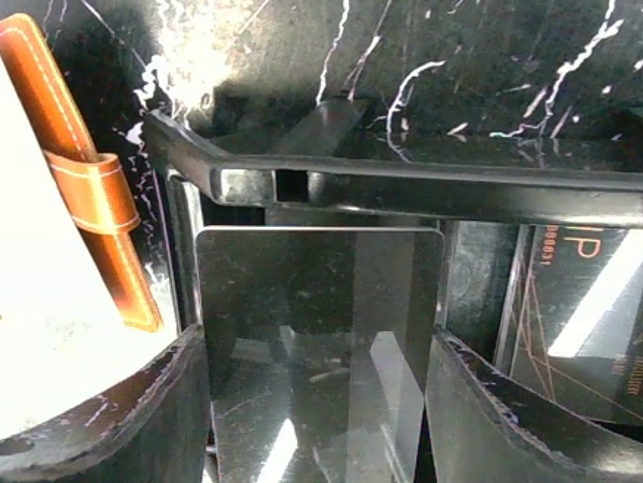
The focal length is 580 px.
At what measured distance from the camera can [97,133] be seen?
0.21 meters

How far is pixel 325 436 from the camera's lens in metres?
0.15

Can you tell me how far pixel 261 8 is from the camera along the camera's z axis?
18.1cm

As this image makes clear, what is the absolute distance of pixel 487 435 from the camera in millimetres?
87

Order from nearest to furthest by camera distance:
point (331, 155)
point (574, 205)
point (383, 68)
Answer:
1. point (574, 205)
2. point (331, 155)
3. point (383, 68)

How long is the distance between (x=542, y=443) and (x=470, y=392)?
0.03 m

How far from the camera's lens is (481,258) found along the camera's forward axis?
0.653ft

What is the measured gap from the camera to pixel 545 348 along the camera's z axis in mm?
184

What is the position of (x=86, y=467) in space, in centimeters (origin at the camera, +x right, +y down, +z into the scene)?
(-2.7, 2.6, 6.5)

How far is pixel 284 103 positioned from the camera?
0.628 ft

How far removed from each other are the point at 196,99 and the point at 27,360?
15.1cm

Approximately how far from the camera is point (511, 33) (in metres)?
0.17

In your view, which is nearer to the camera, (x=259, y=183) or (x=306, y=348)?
(x=259, y=183)

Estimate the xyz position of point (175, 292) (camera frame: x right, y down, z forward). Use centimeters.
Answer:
(-4.3, 1.5, 16.9)

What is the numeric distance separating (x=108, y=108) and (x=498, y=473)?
17.7 centimetres

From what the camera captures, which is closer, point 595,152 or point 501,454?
point 501,454

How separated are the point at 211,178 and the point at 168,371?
37 mm

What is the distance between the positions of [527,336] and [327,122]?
94 millimetres

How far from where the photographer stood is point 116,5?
189 millimetres

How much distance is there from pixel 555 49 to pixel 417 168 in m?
0.09

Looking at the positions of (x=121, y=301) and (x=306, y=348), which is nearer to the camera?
(x=306, y=348)

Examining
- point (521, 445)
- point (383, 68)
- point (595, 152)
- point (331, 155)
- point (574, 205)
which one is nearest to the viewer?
point (521, 445)

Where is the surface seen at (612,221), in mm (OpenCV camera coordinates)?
(52, -4, 103)
